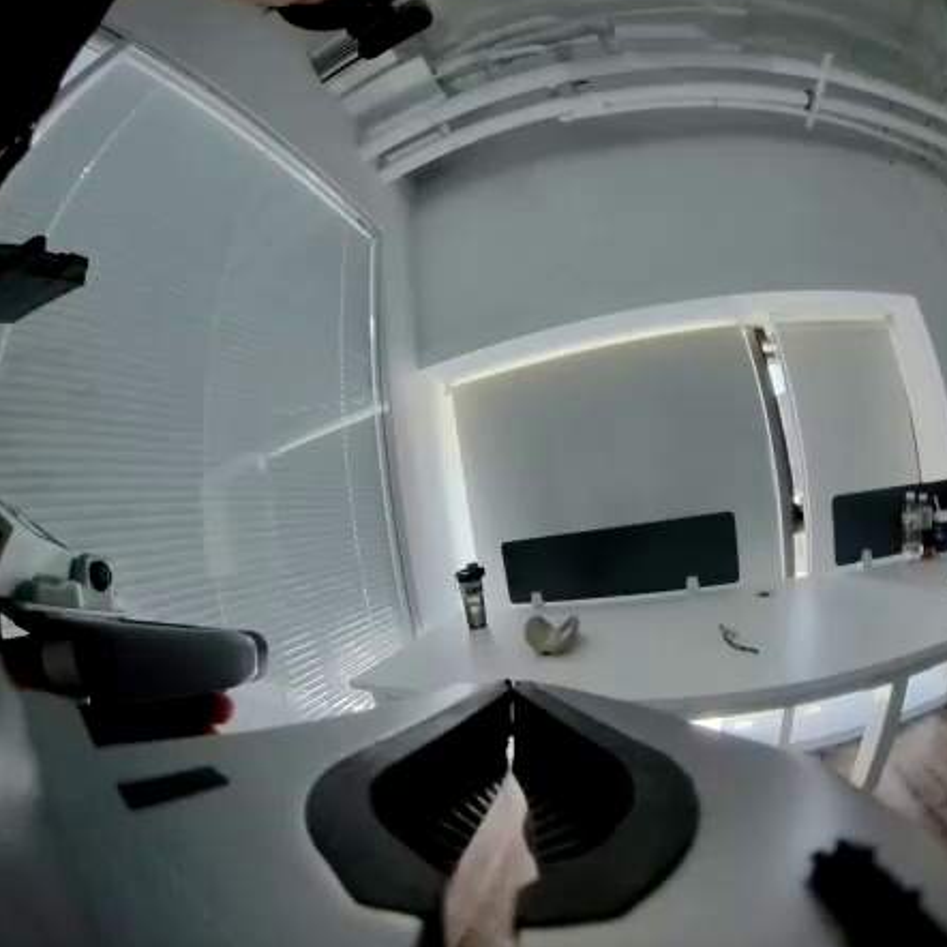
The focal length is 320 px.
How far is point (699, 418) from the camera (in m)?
1.129
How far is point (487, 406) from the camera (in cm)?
138.6
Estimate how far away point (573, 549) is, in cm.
110.7
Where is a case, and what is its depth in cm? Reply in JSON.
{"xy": [555, 637], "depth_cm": 78.7}
